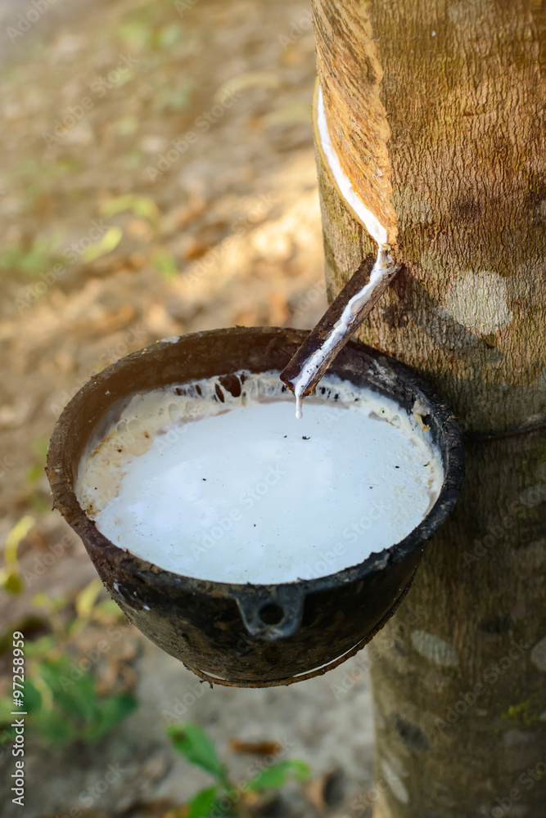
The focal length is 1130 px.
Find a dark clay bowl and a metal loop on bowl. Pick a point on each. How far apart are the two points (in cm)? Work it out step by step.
Dark clay bowl: at (250, 612), depth: about 38.2 cm
Metal loop on bowl: at (271, 612), depth: about 38.5 cm
Difference in the image plane: about 0.7 cm
Depth difference = 38.5 - 38.2 = 0.3 cm
Straight-line distance = sqrt(difference in the image plane^2 + depth difference^2) = sqrt(0.7^2 + 0.3^2) = 0.8 cm
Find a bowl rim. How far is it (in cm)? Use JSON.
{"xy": [265, 589], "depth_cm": 38.2}
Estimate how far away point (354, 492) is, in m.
0.45
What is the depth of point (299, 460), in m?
0.47
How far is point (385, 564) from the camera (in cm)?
38.6
